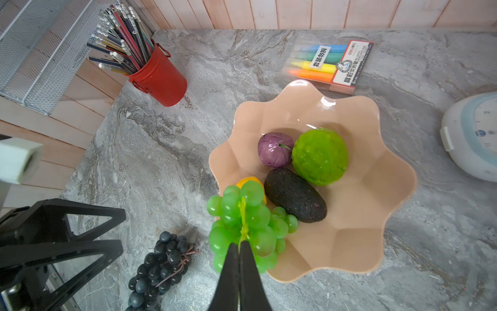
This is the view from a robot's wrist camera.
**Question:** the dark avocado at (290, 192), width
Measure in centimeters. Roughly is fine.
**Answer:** I'd say 5 cm.

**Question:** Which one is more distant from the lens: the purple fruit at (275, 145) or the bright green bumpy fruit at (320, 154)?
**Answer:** the purple fruit

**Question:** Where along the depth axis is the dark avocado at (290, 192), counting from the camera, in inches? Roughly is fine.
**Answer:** Close to 9 in.

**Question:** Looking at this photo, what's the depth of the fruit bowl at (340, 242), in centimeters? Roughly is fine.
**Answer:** Somewhere near 21 cm.

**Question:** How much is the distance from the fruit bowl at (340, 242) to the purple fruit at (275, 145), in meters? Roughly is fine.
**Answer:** Somewhere around 0.14 m.

